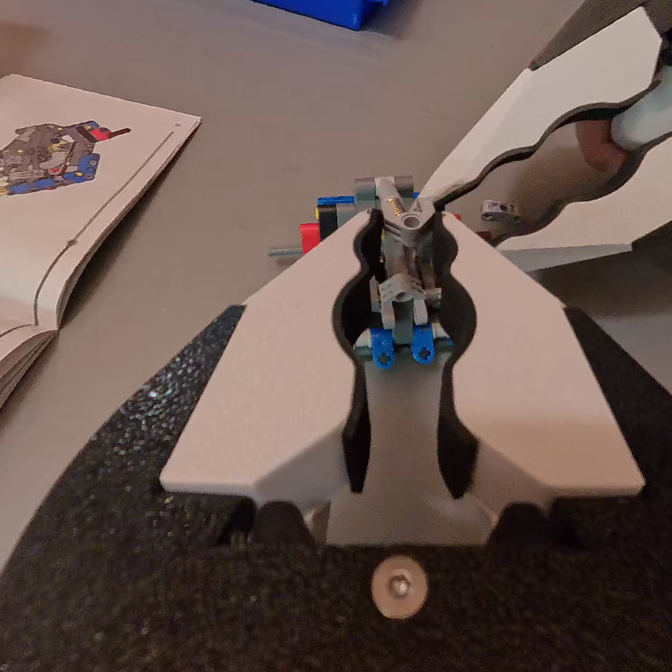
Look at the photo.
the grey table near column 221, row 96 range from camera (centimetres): 26
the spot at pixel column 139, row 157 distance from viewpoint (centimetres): 24
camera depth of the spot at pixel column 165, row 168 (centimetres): 24
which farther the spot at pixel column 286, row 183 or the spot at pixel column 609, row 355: spot at pixel column 286, row 183
